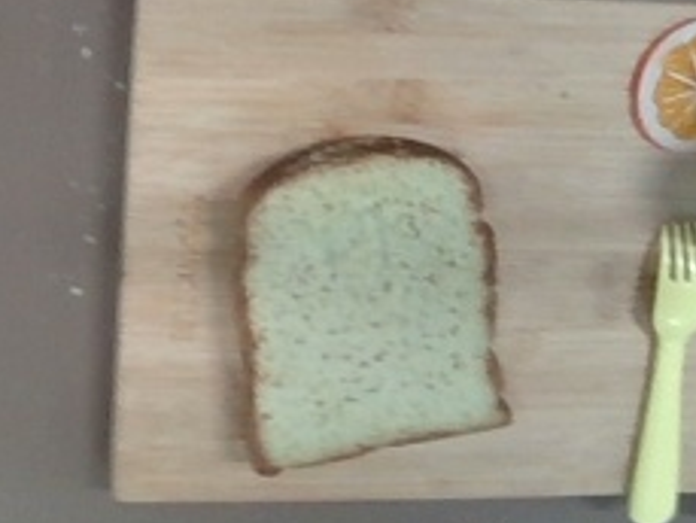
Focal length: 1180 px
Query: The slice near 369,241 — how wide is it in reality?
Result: 4.1 inches wide.
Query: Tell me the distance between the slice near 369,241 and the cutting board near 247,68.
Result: I'd say 3.4 inches.
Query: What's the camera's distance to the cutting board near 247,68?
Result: Its depth is about 18.2 inches.
